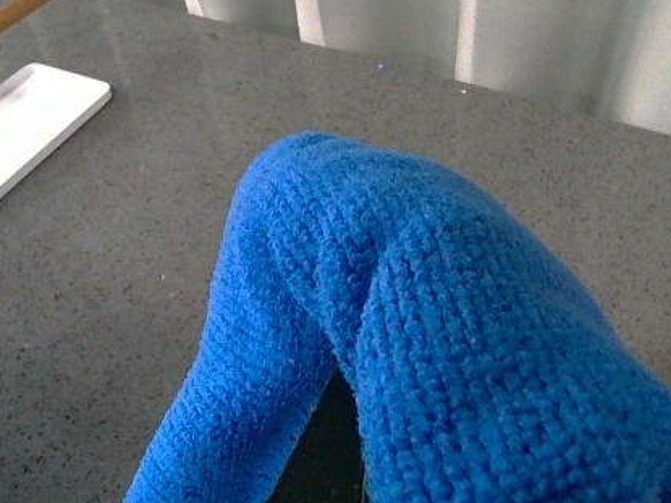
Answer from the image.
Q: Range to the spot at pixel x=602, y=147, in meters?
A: 0.485
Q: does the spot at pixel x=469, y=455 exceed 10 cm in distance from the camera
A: No.
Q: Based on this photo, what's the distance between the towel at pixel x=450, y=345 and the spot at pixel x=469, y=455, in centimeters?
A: 1.1
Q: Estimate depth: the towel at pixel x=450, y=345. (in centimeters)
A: 6.7
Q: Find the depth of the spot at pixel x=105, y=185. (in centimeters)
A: 50.6
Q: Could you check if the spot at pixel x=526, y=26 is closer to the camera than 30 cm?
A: No.
